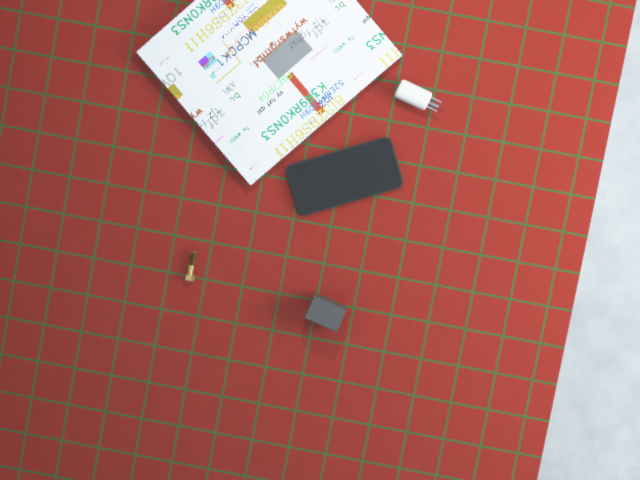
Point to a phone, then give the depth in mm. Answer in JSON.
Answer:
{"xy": [344, 176], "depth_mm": 1542}

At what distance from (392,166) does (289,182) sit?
137 mm

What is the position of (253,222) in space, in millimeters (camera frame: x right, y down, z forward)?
(-88, -23, 1558)

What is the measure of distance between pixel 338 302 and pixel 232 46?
0.36 m

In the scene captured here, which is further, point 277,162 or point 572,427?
point 572,427

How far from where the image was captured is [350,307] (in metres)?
1.56

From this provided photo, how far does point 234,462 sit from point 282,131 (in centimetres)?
45.0

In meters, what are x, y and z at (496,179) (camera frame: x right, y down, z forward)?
(0.233, -0.080, 1.545)

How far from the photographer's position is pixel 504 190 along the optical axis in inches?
60.88

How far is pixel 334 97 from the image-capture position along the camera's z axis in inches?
59.93

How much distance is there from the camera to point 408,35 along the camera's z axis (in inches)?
60.41

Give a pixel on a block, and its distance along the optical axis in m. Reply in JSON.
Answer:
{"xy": [325, 312], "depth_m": 1.522}

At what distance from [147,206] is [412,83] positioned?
1.265ft

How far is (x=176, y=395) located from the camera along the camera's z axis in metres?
1.58

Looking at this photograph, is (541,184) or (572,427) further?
(572,427)

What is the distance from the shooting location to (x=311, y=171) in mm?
1542

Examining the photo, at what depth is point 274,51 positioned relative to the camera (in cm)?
152.0

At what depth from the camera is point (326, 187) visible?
5.064 feet

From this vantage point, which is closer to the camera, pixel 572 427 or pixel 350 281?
pixel 350 281
